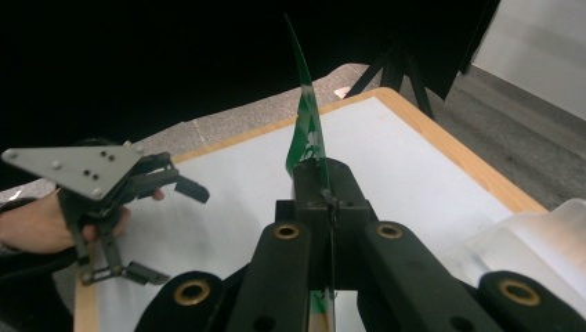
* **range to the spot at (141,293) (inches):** 13.3
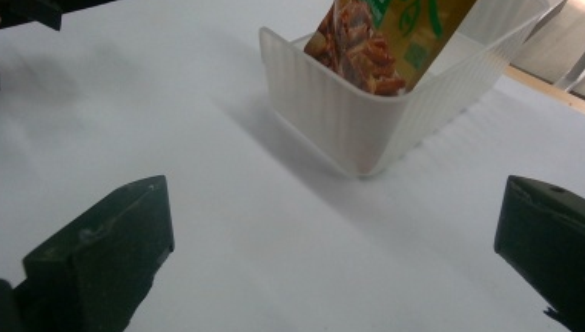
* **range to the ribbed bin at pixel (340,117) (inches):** 9.1
